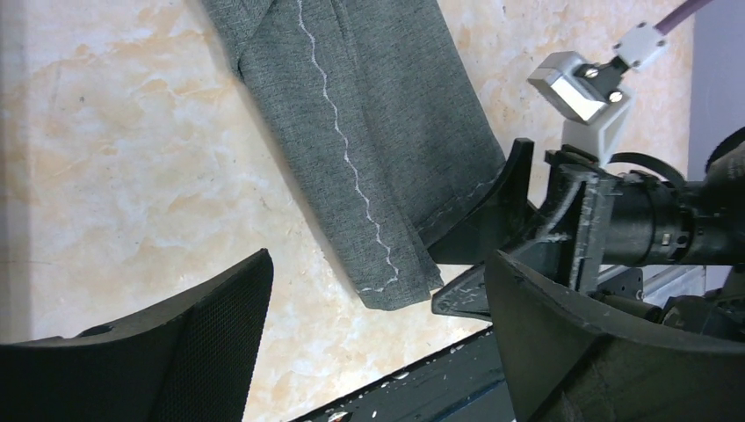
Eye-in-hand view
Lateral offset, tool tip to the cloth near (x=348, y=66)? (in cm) Around 2.2 centimetres left.
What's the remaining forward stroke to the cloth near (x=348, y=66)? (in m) 0.166 metres more.
